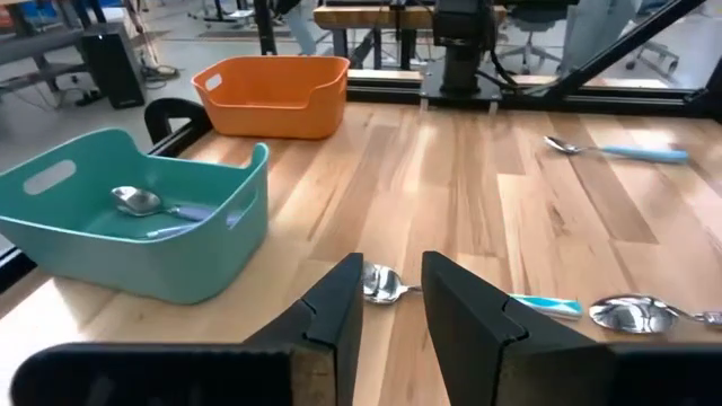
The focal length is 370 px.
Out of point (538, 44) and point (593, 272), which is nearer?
point (593, 272)

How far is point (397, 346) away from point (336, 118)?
0.350 metres

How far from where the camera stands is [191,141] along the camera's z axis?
1.673 feet

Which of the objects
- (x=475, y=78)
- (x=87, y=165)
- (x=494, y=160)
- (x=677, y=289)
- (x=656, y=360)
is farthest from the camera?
(x=475, y=78)

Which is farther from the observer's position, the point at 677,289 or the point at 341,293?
the point at 677,289

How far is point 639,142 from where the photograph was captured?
475mm

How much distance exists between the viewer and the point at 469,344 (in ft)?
0.236

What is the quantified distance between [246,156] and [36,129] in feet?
10.654

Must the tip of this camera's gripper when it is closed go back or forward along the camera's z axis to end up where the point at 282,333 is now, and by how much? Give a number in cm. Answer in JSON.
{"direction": "back", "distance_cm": 5.0}

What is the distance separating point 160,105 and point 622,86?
722 mm

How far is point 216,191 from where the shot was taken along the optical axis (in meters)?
0.366

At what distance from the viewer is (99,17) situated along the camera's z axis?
345.6 centimetres

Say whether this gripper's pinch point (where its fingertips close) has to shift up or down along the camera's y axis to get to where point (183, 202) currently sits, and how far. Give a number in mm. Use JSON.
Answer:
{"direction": "up", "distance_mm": 24}

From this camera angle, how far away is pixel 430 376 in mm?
232

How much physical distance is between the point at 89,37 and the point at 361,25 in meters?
2.495

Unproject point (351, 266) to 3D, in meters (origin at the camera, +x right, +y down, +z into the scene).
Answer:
(-0.003, 0.015, 0.092)

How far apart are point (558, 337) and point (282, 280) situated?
266mm

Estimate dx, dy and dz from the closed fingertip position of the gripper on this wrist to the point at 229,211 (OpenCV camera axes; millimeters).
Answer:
(-106, -16, 151)

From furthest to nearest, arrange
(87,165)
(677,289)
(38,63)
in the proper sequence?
(38,63), (87,165), (677,289)

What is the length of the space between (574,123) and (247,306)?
508 millimetres

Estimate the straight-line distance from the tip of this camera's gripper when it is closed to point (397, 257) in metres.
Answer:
0.212

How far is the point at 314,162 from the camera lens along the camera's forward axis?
45.9 cm

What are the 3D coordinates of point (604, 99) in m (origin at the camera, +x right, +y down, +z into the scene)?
(0.365, -0.162, 0.549)

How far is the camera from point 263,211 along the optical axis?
32.5cm

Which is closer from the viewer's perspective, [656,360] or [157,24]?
[656,360]

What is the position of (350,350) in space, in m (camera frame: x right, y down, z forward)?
(-0.003, 0.027, 0.070)

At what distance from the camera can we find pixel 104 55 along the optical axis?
2.847 meters
